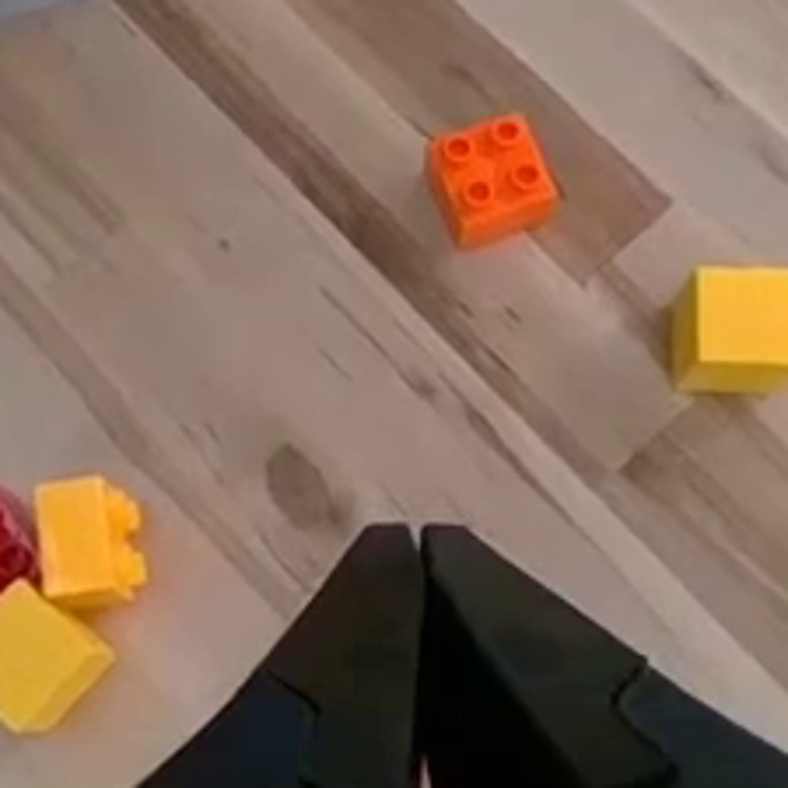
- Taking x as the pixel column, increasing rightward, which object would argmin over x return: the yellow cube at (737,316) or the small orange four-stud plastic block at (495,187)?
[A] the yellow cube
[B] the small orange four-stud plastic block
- B
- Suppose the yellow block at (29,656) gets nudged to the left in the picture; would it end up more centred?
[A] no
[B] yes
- A
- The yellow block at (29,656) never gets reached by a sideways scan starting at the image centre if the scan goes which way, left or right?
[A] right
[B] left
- A
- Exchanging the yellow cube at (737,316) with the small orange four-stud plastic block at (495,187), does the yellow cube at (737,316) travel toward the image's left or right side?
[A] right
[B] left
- B
